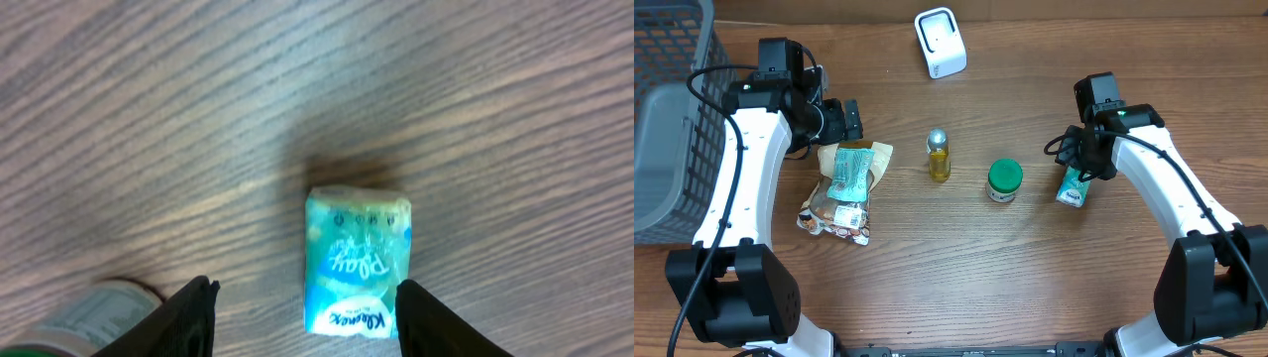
- left shift needed to align gripper with the teal Kleenex tissue pack near 357,263? (yes/no)
= No.
- Is the gripper going to be short of the teal Kleenex tissue pack near 357,263 even after moving 100 millimeters in the direction it points? (yes/no)
= No.
